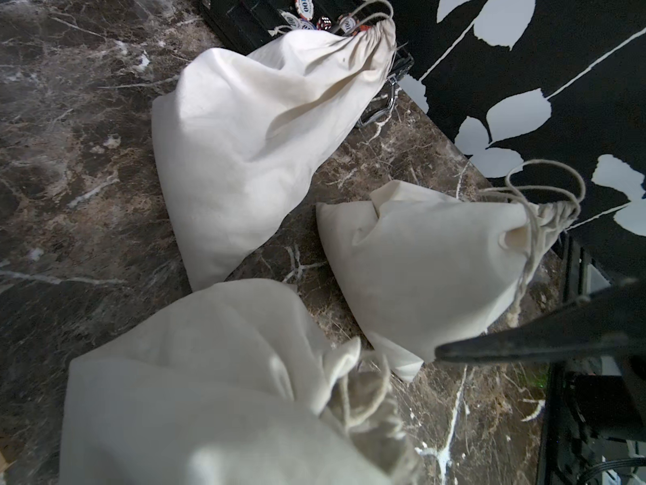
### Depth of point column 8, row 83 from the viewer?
207 mm.

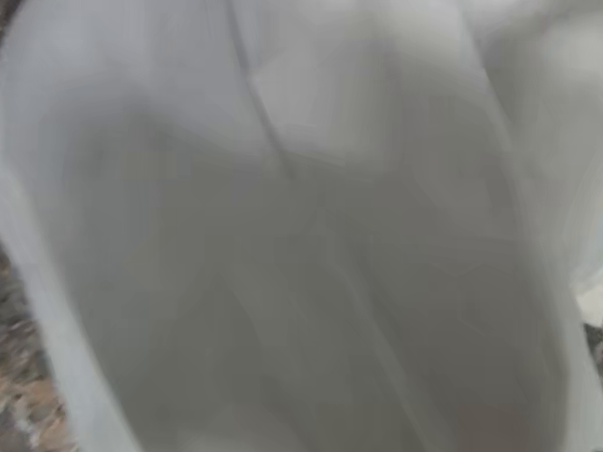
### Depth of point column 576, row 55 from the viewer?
95 mm.

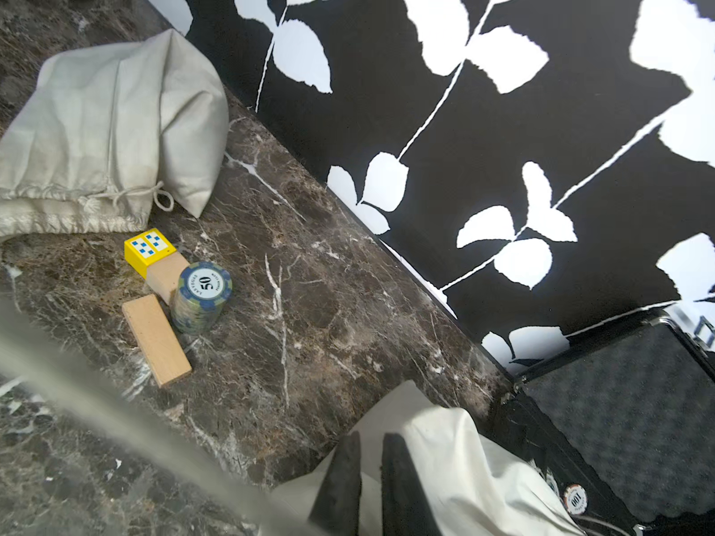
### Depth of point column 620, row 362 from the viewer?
379 mm.

